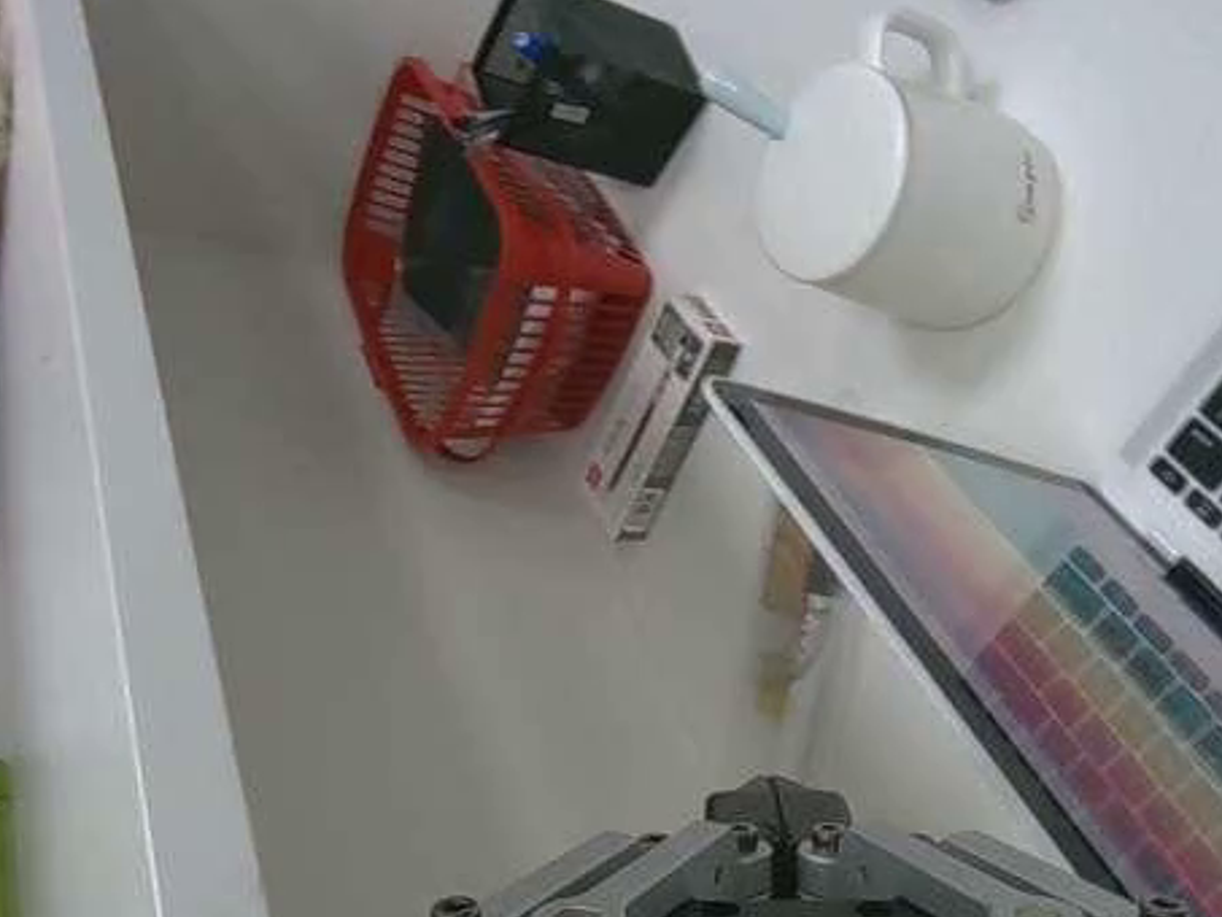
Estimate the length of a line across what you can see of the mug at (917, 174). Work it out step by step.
Physical size ≈ 11.7 cm
Edges: (760, 236), (1029, 131)
Apparent size = √((1029 - 760)² + (236 - 131)²) = 289 px
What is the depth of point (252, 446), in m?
0.63
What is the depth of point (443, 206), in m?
0.73
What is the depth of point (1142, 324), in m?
0.41
